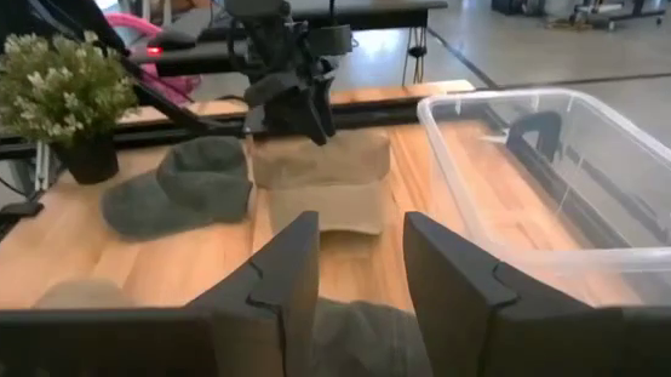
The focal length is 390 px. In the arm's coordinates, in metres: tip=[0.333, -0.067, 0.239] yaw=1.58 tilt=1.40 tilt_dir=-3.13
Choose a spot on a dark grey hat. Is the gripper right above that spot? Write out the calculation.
Dark grey hat: pixel (367, 342)
Going straight down, the gripper lands: below the picture
Error right in the picture ≈ 0.010 m
Error up in the picture ≈ 0.118 m
Picture right, in the arm's axes = (cos(yaw), sin(yaw)) = (cos(1.58), sin(1.58)) = (-0.009, 1.000)
Picture up, in the arm's axes = (-sin(yaw), cos(yaw)) = (-1.000, -0.009)
Move = error right × picture right + error up × picture up = 0.010 × (-0.009, 1.000) + 0.118 × (-1.000, -0.009) = (-0.118, 0.009) m
Goal = tip + move = (0.333, -0.067) + (-0.118, 0.009) = (0.215, -0.058) m
Length of the move = √((-0.118)² + 0.009²) = 0.118 m
Lined up (within 0.02 m)? 0.118 ≥ 0.02, so no
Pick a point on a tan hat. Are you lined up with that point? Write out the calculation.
Tan hat: pixel (323, 178)
Going straight down, the gripper lands: below the picture
Error right in the picture ≈ -0.026 m
Error up in the picture ≈ 0.346 m
Picture right, in the arm's axes = (cos(yaw), sin(yaw)) = (cos(1.58), sin(1.58)) = (-0.009, 1.000)
Picture up, in the arm's axes = (-sin(yaw), cos(yaw)) = (-1.000, -0.009)
Move = error right × picture right + error up × picture up = -0.026 × (-0.009, 1.000) + 0.346 × (-1.000, -0.009) = (-0.346, -0.029) m
Goal = tip + move = (0.333, -0.067) + (-0.346, -0.029) = (-0.013, -0.096) m
Length of the move = √((-0.346)² + (-0.029)²) = 0.347 m
Lined up (within 0.02 m)? 0.347 ≥ 0.02, so no
